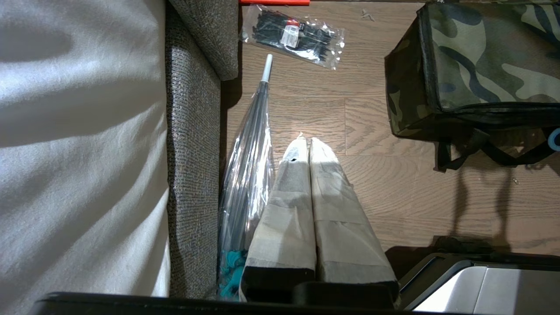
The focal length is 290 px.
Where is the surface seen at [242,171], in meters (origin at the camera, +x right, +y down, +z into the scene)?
(-0.079, 0.019, 0.599)

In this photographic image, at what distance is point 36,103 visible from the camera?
143 millimetres

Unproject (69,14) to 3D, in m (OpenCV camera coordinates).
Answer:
(-0.124, -0.088, 0.167)

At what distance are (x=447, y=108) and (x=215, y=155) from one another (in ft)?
1.275

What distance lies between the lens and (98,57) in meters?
0.191

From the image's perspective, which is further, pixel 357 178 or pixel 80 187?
pixel 357 178

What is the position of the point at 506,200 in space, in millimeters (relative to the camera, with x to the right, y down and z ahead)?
(501, 84, 620)

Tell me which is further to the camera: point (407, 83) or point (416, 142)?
point (416, 142)

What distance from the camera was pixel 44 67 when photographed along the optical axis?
0.149 m

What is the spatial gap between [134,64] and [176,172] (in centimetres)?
12.8

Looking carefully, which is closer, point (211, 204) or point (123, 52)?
point (123, 52)

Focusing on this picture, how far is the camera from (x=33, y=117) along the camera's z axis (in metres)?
0.141

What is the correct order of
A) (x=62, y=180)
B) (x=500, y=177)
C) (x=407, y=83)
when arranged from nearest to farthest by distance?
(x=62, y=180) < (x=407, y=83) < (x=500, y=177)

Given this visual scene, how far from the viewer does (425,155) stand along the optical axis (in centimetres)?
63.3

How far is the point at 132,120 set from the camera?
9.12 inches

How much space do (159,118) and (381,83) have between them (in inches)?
20.99

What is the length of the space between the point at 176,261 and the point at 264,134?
36.4 cm

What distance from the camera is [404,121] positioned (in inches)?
22.22

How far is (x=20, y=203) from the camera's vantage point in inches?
5.29

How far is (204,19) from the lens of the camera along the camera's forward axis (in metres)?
0.331

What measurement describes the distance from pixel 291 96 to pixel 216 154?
254 millimetres

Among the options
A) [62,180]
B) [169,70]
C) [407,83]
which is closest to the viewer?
[62,180]

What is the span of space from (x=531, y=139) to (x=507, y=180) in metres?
0.106
